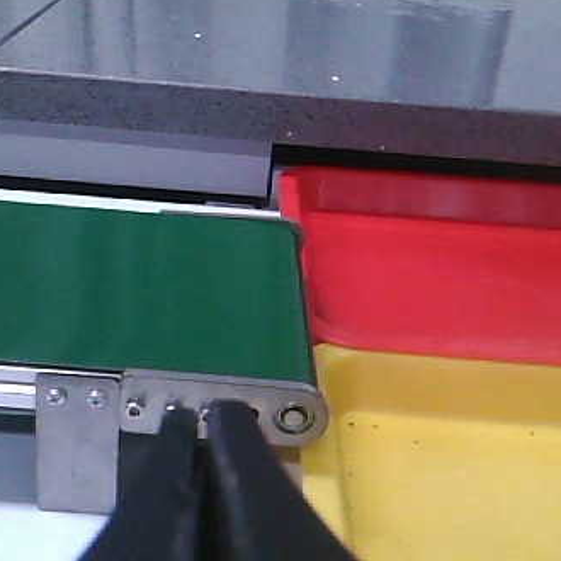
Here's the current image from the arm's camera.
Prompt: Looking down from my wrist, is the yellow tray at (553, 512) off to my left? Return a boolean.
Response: false

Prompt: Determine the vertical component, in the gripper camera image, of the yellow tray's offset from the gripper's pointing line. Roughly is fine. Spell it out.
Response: sixteen centimetres down

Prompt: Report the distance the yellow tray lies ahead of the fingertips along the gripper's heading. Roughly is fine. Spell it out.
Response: twenty centimetres

